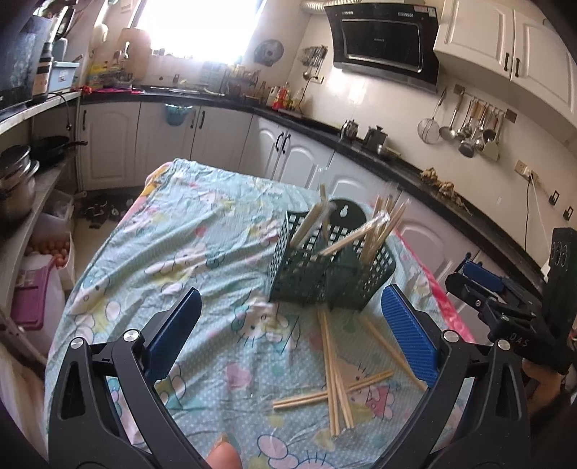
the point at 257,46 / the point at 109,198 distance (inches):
71
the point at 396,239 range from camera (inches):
26
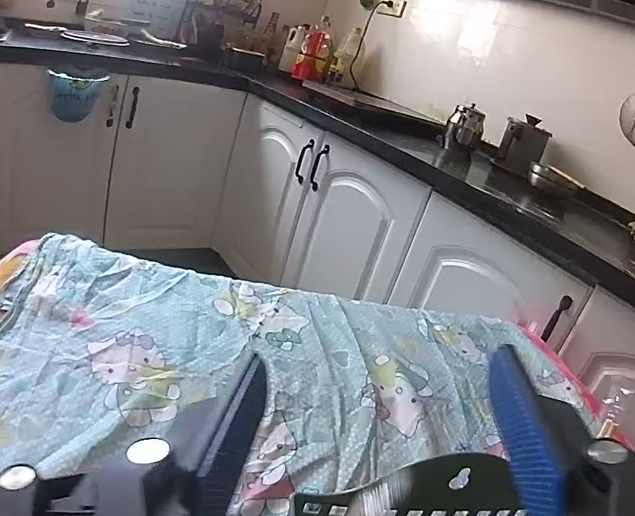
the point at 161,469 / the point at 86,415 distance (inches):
13
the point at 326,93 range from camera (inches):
51
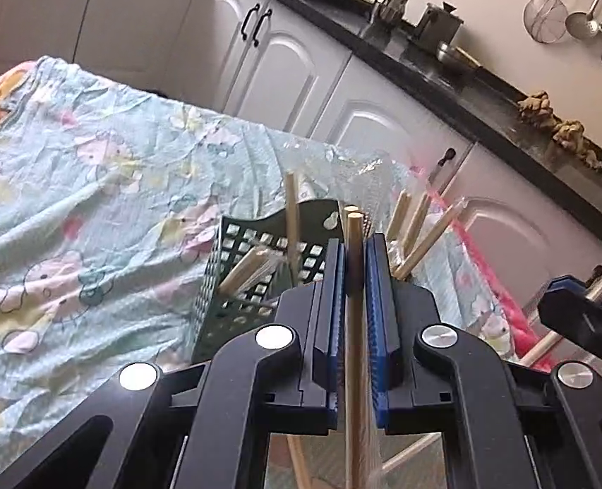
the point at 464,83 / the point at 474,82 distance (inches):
5
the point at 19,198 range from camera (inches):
16
